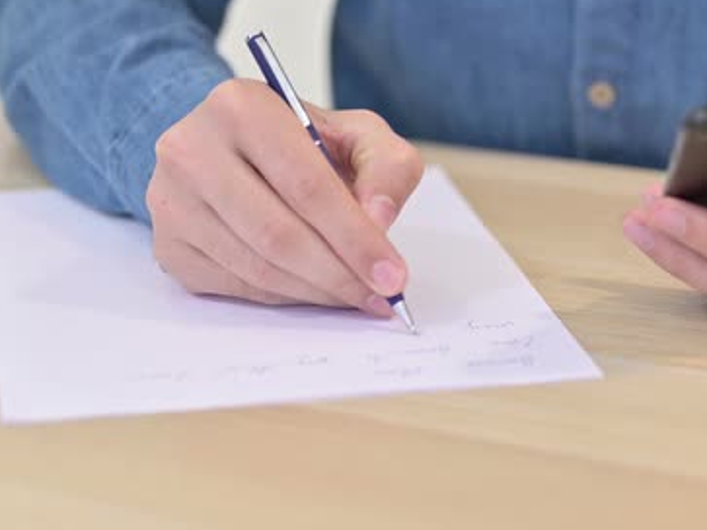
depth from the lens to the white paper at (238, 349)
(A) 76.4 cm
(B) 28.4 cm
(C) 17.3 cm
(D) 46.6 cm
A
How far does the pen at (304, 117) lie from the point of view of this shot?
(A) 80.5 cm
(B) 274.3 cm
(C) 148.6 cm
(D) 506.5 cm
A
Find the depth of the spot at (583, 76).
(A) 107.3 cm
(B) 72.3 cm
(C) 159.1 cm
A
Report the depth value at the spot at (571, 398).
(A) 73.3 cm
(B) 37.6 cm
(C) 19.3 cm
A
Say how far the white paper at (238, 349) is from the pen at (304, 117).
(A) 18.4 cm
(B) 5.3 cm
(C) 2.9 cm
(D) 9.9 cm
D
